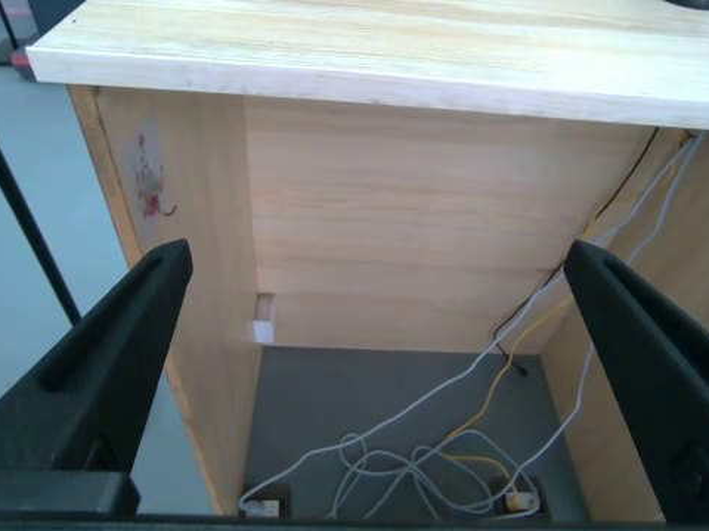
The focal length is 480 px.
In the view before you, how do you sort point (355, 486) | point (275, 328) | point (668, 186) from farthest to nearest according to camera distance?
point (275, 328) > point (355, 486) > point (668, 186)

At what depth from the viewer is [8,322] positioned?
129.8 cm

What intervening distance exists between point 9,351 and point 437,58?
54.52 inches

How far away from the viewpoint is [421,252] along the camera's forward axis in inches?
41.68

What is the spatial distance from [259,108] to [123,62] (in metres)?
0.60

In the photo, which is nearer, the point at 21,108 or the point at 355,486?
the point at 355,486

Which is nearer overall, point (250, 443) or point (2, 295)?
point (250, 443)

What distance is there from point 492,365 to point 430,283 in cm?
32.9

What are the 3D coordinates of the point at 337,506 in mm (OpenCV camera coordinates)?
(-35, 511, 1040)

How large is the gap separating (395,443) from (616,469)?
457mm

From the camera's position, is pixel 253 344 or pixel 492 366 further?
pixel 492 366

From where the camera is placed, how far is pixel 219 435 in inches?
28.62

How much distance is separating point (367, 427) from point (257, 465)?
10.27 inches

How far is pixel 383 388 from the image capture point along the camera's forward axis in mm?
1222

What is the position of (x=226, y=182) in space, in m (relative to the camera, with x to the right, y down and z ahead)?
(-0.181, -0.119, 0.705)

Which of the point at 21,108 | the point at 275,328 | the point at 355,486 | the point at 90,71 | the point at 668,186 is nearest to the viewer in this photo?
the point at 90,71

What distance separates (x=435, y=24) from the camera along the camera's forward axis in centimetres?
30.9

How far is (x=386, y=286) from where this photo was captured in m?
1.13

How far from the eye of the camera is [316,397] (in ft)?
3.90

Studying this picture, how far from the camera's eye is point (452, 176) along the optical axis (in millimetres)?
921

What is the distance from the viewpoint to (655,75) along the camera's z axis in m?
0.27

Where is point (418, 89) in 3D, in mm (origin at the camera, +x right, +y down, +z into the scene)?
(31, -86, 243)

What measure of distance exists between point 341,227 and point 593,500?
80.3 centimetres
